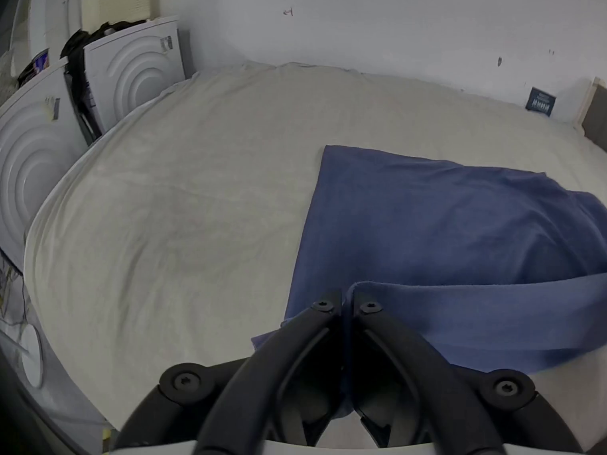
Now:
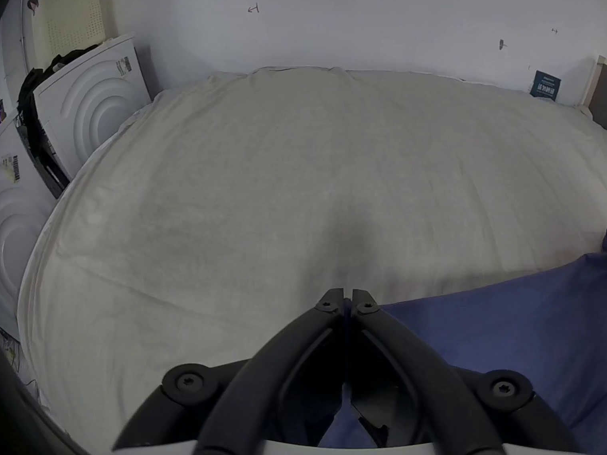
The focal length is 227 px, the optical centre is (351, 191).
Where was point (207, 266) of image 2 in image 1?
[241, 174]
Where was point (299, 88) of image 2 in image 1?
[320, 81]
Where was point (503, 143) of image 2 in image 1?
[479, 134]
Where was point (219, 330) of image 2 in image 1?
[242, 209]
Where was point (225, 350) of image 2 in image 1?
[244, 221]
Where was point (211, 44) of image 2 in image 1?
[247, 37]
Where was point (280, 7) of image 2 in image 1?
[311, 13]
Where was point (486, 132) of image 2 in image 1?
[466, 125]
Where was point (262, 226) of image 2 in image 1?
[285, 156]
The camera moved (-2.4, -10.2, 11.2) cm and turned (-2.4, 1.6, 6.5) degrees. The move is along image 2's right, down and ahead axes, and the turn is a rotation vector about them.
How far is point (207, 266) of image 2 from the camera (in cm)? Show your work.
In image 1: (241, 174)
Lens distortion: too large to triangulate
Depth: about 21.1 cm
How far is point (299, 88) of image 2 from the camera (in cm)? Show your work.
In image 1: (320, 81)
Lens distortion: too large to triangulate
Depth: about 56.9 cm
